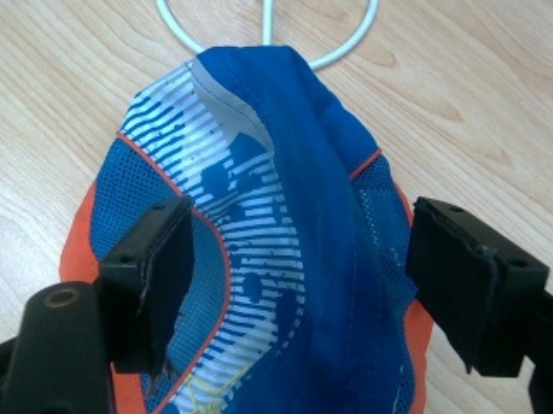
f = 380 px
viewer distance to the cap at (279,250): 14 cm
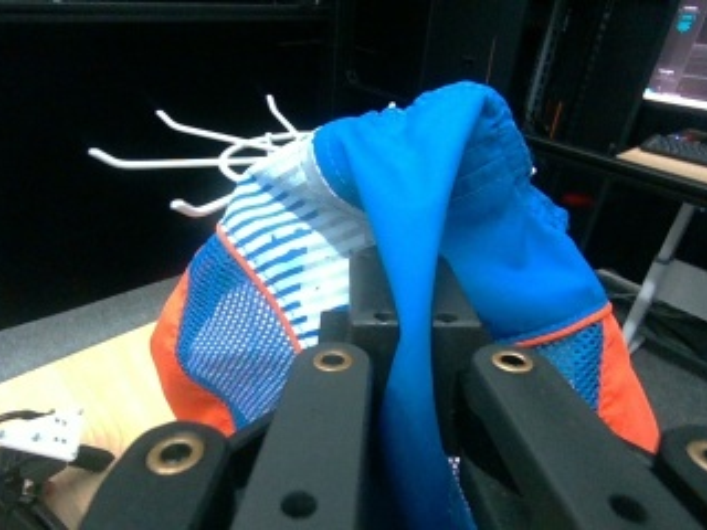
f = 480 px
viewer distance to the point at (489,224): 13 cm
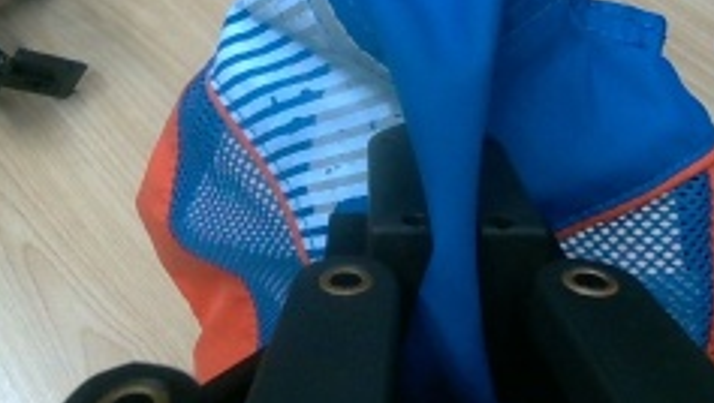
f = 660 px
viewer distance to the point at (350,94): 13 cm
